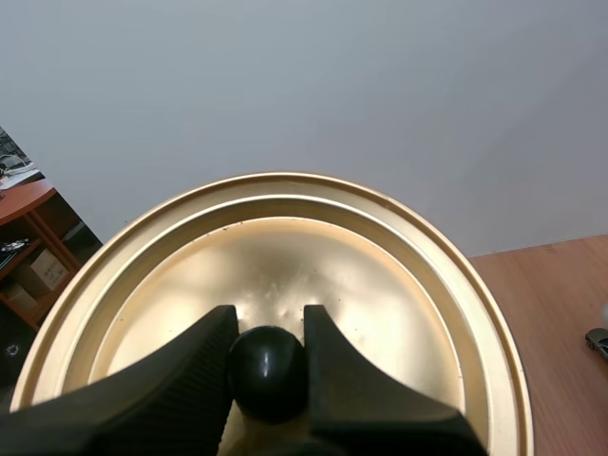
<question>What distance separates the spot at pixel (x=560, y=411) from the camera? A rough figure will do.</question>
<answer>36 cm</answer>
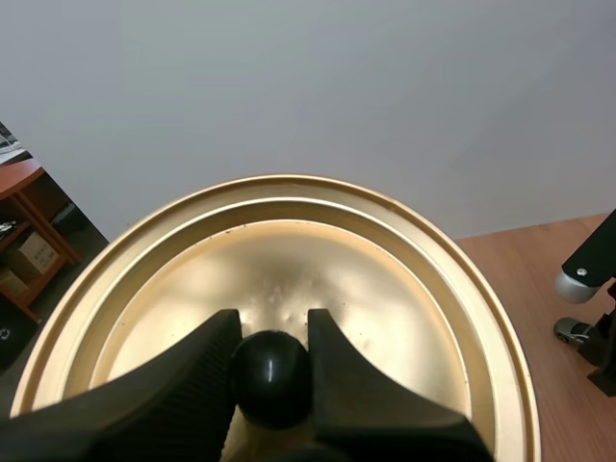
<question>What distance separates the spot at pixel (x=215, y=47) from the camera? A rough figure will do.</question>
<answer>41 cm</answer>
